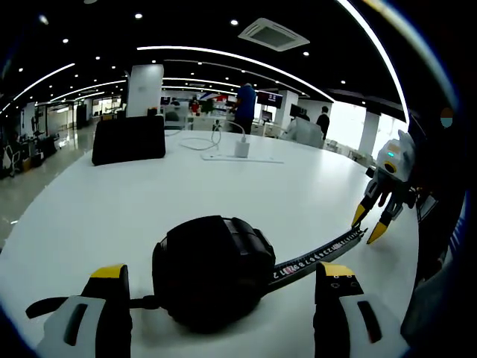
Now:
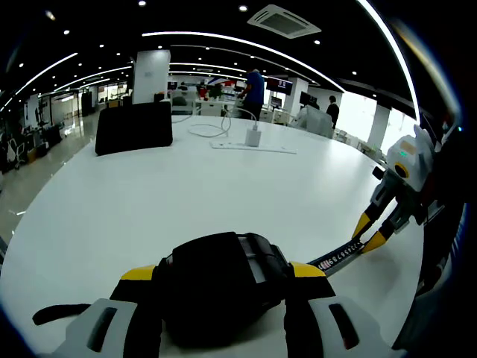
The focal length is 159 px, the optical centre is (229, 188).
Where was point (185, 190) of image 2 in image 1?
[177, 197]
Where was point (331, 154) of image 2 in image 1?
[322, 163]
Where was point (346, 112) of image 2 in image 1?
[336, 122]
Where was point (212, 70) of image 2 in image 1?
[203, 85]
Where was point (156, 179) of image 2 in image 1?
[150, 187]
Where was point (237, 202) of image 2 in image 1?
[227, 207]
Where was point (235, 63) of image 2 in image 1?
[227, 78]
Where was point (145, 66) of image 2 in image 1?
[139, 80]
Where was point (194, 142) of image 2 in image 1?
[186, 154]
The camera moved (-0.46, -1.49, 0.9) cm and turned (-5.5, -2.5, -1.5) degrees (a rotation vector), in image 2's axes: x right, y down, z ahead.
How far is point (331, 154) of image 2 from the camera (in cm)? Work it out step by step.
Same point in image 1: (322, 163)
Lens distortion: too large to triangulate
Estimated depth ~ 65.1 cm
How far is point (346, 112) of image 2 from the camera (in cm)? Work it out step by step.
Same point in image 1: (336, 122)
Lens distortion: too large to triangulate
Estimated depth ~ 439.7 cm
